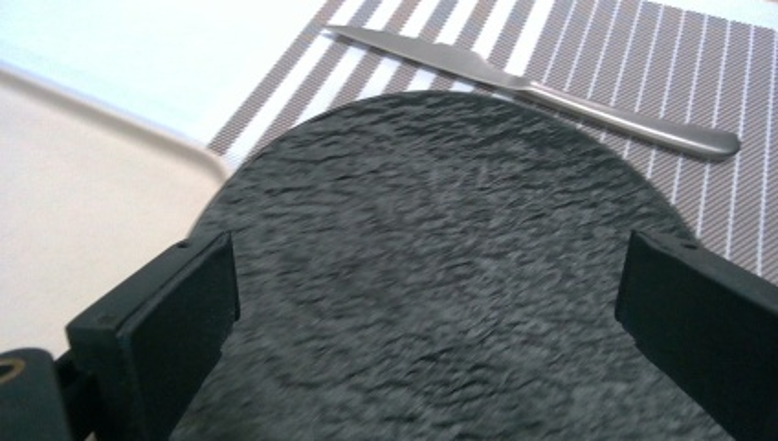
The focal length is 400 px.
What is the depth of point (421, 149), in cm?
18.3
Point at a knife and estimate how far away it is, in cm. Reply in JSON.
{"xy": [709, 142], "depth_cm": 19.8}
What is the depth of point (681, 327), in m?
0.08
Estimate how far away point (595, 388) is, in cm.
14.2
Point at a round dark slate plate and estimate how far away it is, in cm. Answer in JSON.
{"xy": [433, 215], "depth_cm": 17.2}
